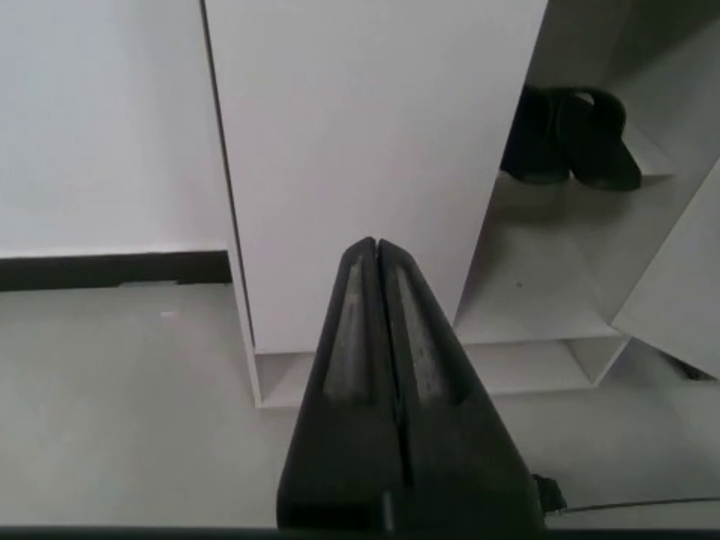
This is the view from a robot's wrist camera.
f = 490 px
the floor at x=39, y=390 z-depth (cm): 63.1
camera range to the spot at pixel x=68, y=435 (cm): 59.5
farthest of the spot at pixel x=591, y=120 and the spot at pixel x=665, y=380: spot at pixel x=665, y=380
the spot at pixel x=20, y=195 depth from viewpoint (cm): 63.4
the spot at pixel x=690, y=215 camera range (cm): 49.4
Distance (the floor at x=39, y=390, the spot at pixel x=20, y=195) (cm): 26.5
